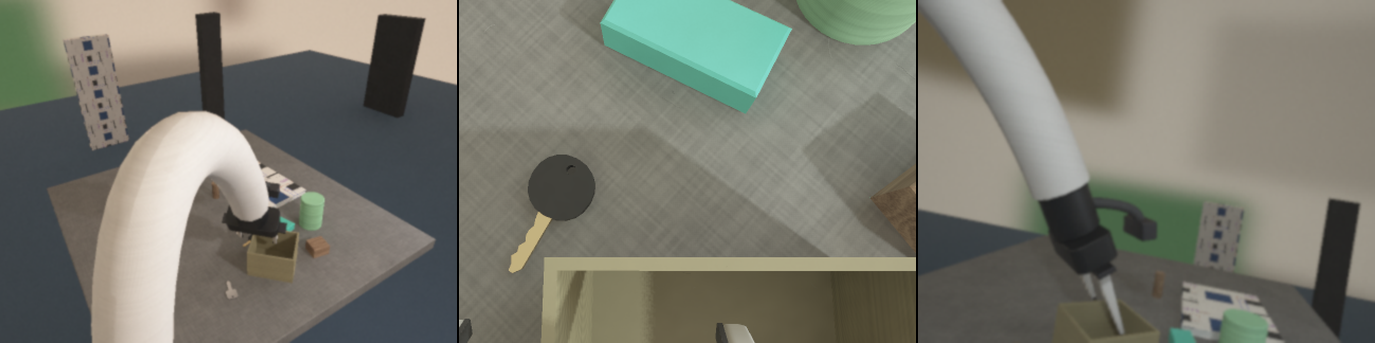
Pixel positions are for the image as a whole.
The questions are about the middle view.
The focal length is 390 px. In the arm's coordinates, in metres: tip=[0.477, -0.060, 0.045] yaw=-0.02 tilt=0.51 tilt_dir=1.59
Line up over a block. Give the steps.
Block: pixel (693, 35)
Spot straight below the gripper: (608, 310)
Gap right in the picture ~ 0.031 m
Gap up in the picture ~ 0.104 m
Picture right, in the arm's axes = (cos(yaw), sin(yaw)) = (cos(-0.02), sin(-0.02)) = (1.000, -0.020)
Picture up, in the arm's axes = (-sin(yaw), cos(yaw)) = (0.020, 1.000)
Move = gap right * picture right + gap up * picture up = 0.031 * (1.000, -0.020) + 0.104 * (0.020, 1.000) = (0.033, 0.103) m
Target = tip + move = (0.477, -0.060) + (0.033, 0.103) = (0.510, 0.043) m
Distance to move = sqrt(0.033**2 + 0.103**2) = 0.108 m
Already lined up (within 0.02 m)? 0.108 >= 0.02, so no
